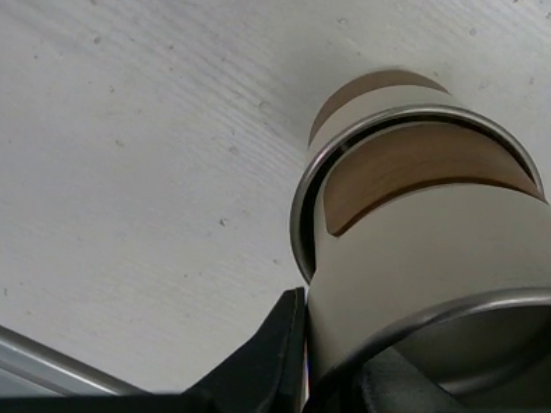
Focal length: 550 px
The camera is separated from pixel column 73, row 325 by 294 millimetres.
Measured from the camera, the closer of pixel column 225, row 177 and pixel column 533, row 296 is pixel column 533, row 296.
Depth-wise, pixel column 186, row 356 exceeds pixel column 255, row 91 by 66 millimetres.
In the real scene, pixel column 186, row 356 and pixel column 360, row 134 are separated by 190 millimetres, point to point.
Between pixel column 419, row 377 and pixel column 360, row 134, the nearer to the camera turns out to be pixel column 419, row 377.
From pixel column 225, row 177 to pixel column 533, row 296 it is 178 millimetres.
